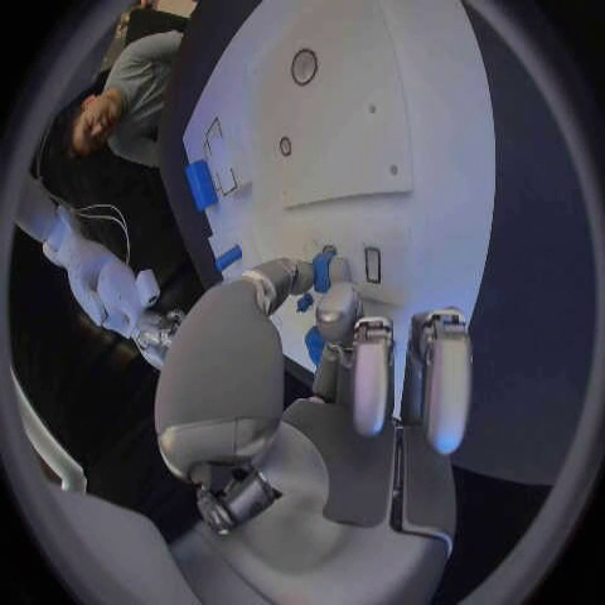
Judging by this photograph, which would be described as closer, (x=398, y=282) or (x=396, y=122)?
(x=396, y=122)

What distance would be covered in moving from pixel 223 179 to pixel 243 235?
0.222 feet

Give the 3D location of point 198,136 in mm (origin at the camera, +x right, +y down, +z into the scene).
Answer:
(-158, -194, 176)

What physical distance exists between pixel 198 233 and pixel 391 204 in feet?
1.342

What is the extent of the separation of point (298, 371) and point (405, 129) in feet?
1.287

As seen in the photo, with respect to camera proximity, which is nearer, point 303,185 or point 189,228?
point 303,185

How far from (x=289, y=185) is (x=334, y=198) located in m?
0.041

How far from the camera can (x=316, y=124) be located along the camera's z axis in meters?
0.092

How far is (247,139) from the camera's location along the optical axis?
0.447ft

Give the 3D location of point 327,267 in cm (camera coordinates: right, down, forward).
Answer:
(1.7, -2.1, 13.2)

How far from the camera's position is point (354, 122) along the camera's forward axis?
79mm

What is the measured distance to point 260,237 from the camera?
0.198 meters

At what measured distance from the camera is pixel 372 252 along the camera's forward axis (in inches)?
4.64

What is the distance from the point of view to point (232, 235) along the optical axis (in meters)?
0.236

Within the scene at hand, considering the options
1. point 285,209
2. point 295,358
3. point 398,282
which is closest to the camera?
point 398,282

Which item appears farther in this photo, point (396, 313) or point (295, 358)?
point (295, 358)

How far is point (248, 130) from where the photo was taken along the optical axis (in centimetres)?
13.0

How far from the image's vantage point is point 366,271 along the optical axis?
5.04 inches

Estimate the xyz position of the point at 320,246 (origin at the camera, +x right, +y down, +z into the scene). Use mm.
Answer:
(13, -39, 146)

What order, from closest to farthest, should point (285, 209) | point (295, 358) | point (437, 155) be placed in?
point (437, 155), point (285, 209), point (295, 358)

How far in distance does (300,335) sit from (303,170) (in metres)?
0.192

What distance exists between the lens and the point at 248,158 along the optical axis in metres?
0.148

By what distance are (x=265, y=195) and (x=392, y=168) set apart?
12.6cm
